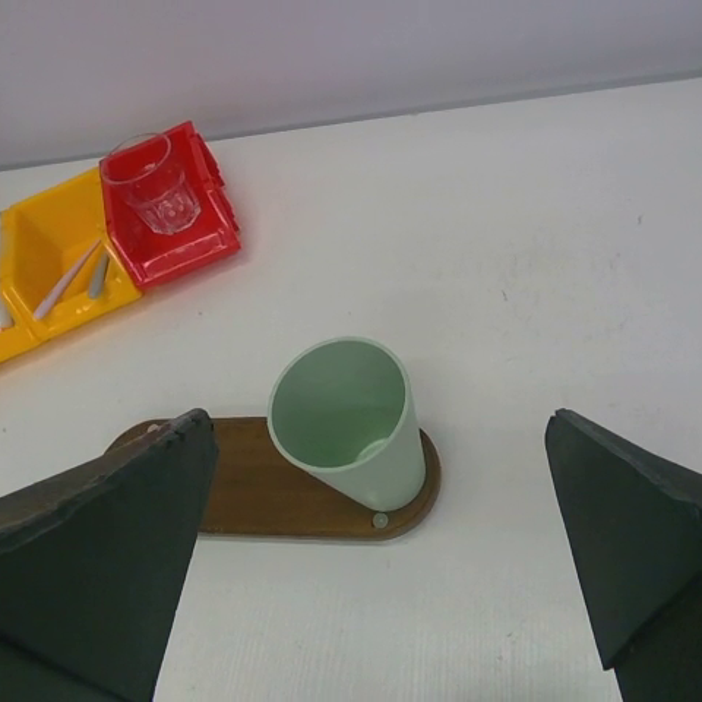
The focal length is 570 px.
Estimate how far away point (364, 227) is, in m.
0.621
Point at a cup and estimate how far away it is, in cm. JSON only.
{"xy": [341, 408], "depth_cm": 40.1}
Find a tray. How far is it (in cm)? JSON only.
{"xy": [262, 496], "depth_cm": 45.3}
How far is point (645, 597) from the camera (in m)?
0.095
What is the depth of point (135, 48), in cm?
70.4
